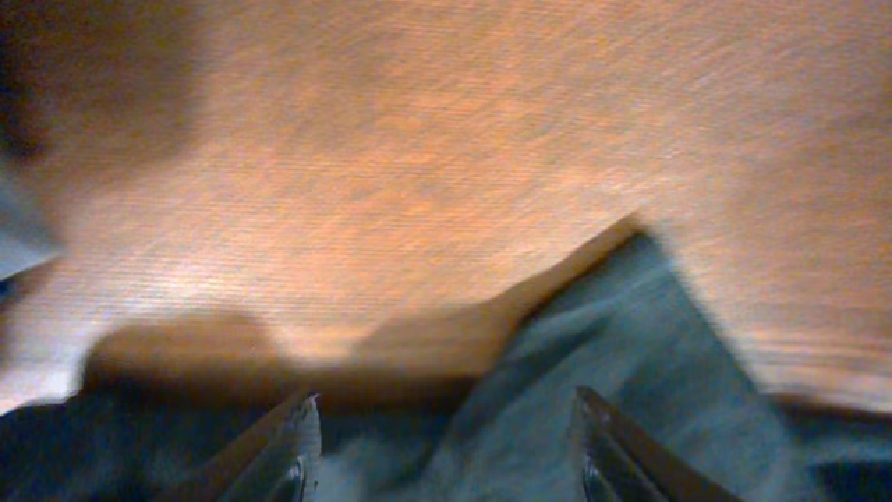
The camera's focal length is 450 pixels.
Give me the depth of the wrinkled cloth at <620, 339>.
0.172 m
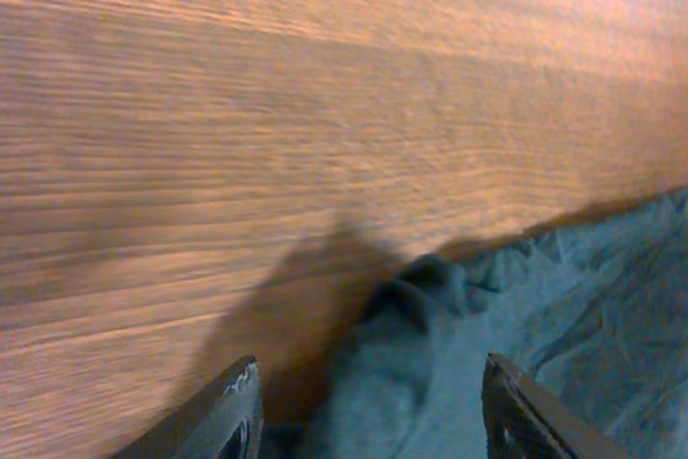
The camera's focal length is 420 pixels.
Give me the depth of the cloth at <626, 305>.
0.258 m
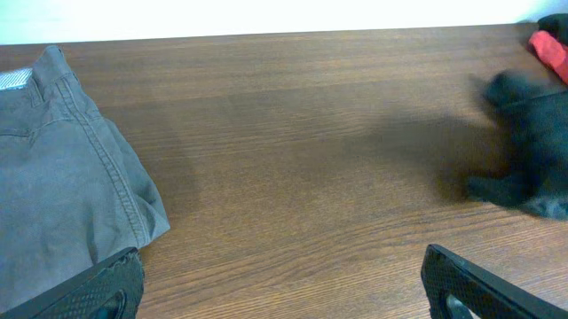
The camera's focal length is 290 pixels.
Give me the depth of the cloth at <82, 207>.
0.229 m
